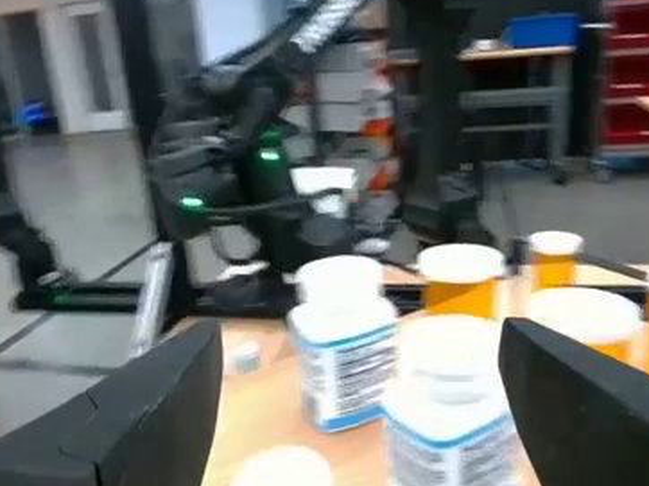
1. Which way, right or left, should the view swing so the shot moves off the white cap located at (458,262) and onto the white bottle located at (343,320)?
Left
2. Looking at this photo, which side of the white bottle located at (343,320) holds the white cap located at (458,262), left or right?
Right
